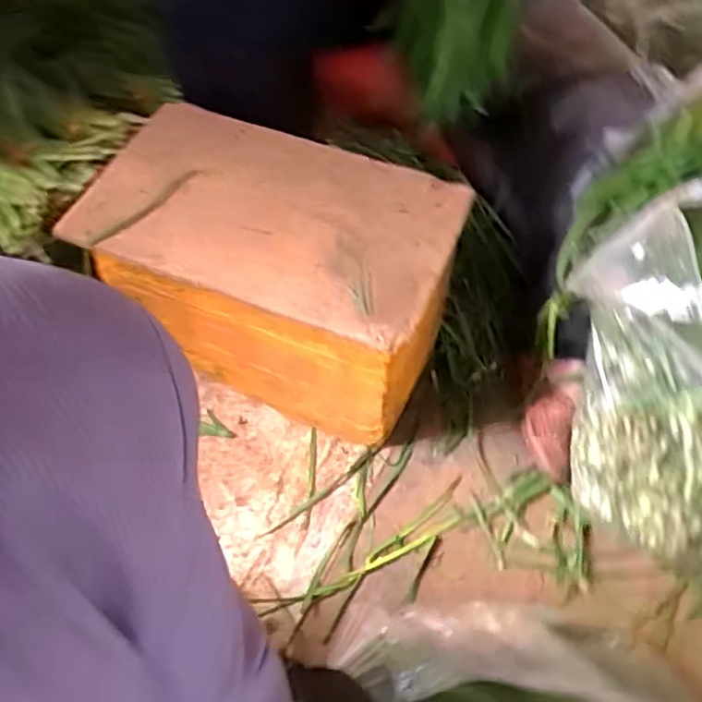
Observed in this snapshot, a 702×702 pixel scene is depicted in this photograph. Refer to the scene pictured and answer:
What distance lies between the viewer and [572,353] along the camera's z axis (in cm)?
100.4

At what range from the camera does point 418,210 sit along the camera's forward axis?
88.4cm

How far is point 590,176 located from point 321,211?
13.62 inches

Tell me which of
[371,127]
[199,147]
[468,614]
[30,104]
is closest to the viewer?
[468,614]

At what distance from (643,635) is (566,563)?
0.408 feet

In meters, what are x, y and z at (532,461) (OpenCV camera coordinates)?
(0.274, 0.167, 0.987)

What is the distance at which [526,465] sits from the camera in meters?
0.989

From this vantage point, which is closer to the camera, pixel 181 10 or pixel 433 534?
pixel 433 534

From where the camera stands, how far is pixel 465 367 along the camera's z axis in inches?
41.82

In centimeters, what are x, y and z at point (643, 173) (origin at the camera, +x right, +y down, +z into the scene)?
(39.1, -23.8, 87.2)

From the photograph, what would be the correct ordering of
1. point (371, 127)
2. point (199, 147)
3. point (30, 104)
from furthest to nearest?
point (371, 127) > point (30, 104) > point (199, 147)

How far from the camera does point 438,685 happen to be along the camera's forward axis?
2.265 ft

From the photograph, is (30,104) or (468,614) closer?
(468,614)

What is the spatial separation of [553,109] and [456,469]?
55.8 centimetres

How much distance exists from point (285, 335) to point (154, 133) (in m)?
0.337

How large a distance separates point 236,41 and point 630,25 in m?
0.680

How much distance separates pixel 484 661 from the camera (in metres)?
0.707

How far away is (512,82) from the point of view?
3.060 feet

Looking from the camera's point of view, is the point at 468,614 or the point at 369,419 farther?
the point at 369,419

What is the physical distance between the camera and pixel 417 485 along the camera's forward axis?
0.978 meters

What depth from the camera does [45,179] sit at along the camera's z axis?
930 mm

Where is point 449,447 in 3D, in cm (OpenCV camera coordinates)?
(15.3, 15.0, 101.6)

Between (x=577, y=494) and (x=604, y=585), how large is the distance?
0.136 meters
